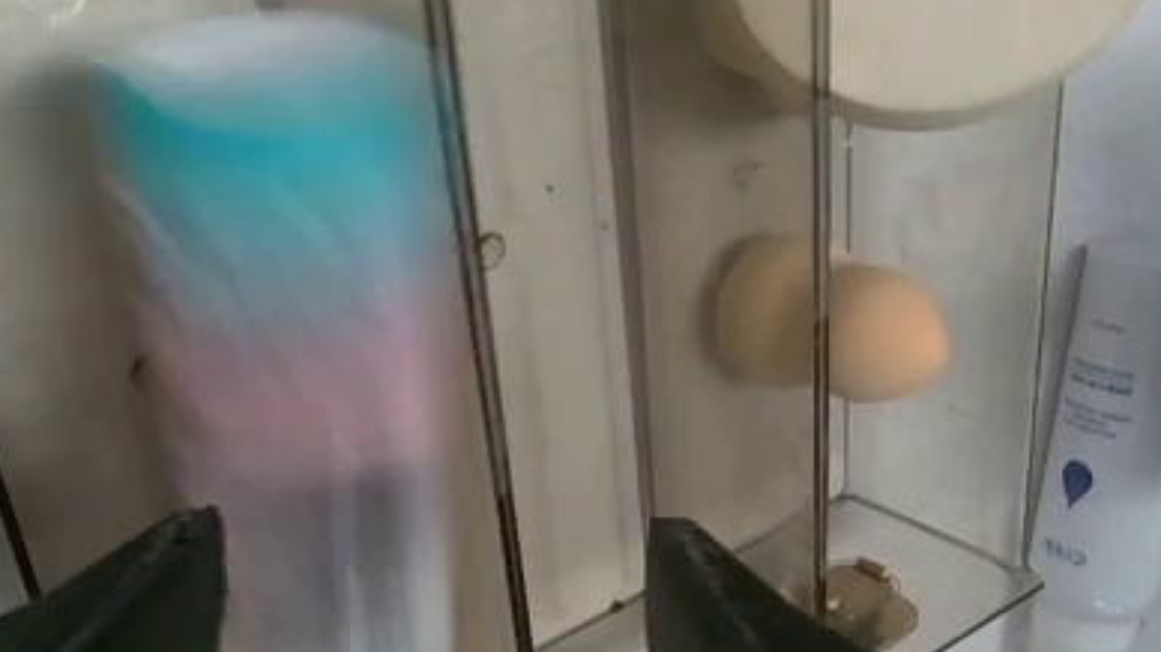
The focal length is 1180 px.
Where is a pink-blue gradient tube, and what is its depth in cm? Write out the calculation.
Location: (285, 372)
Edge pixels: (173, 451), (446, 418)
Apparent size = √((446 − 173)² + (451 − 418)²) = 275 px
Real size ≈ 4.7 cm
Depth = focal length × real size ÷ apparent size = 1180 × 4.7 ÷ 275 = 20.2 cm
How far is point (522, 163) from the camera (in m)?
0.259
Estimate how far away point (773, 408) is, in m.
0.330
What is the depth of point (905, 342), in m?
0.270
